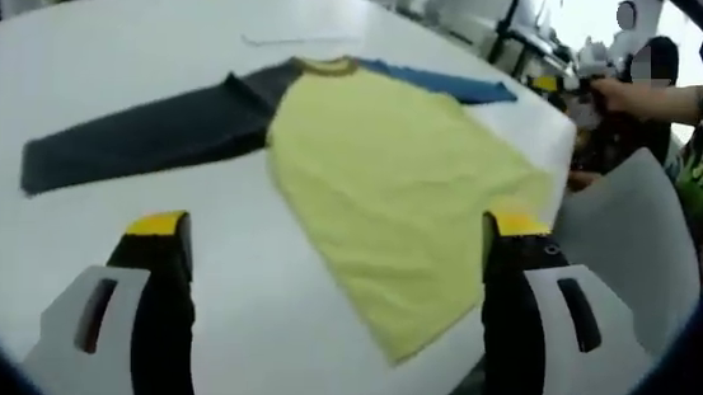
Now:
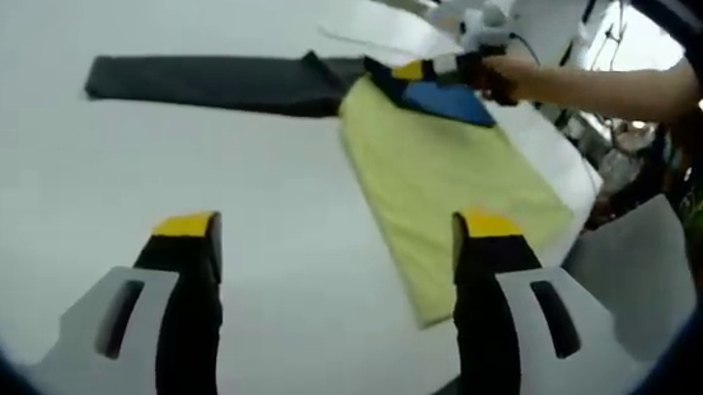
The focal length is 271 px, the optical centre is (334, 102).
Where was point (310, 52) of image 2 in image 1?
[230, 74]
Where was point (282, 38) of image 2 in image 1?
[203, 63]
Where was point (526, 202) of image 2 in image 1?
[495, 184]
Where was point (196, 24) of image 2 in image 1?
[115, 72]
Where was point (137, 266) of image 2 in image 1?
on the gripper
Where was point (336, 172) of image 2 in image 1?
[273, 215]
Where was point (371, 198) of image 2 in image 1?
[316, 237]
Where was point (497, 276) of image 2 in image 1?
on the gripper
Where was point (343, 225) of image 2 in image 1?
[291, 275]
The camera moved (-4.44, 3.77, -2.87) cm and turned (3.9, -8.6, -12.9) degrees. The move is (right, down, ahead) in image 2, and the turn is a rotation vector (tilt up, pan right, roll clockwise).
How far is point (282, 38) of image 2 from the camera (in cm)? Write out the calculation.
Match in image 1: (203, 63)
Lens distortion: too large to triangulate
Depth ~ 46.3 cm
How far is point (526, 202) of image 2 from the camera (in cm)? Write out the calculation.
Match in image 1: (495, 184)
Lens distortion: too large to triangulate
Depth ~ 28.9 cm
